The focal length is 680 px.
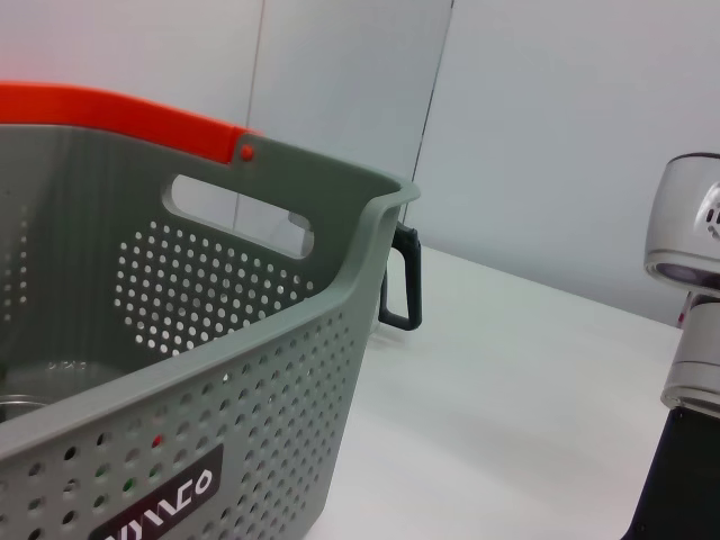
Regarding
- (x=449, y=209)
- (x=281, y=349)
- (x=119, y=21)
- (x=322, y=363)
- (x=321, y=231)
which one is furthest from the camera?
(x=449, y=209)

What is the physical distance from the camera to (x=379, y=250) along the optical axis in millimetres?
312

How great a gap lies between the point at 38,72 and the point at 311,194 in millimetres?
193

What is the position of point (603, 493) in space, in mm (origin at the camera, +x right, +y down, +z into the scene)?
(171, 149, 472)

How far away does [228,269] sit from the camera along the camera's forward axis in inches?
16.77

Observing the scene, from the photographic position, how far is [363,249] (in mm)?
286

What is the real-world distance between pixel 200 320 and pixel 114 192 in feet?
0.329

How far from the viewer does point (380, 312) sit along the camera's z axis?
0.631 metres

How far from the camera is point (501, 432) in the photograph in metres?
0.522

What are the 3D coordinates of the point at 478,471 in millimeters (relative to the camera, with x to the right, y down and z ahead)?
(85, 134, 466)

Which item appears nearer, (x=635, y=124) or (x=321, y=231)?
(x=321, y=231)

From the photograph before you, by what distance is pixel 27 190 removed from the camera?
42.3cm

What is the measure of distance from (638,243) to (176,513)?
79.9 cm

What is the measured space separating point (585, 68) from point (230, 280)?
63.1 cm

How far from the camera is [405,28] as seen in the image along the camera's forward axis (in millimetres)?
826

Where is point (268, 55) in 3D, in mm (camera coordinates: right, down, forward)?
(-76, -197, 620)

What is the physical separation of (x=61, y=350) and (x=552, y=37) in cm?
69.8

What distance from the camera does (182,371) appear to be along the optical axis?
19.9 cm

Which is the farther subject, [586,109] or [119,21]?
[586,109]

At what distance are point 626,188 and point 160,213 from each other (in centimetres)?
65.0

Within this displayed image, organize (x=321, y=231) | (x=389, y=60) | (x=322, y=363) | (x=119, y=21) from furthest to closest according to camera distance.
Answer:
1. (x=389, y=60)
2. (x=119, y=21)
3. (x=321, y=231)
4. (x=322, y=363)

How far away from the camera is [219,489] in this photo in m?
0.251
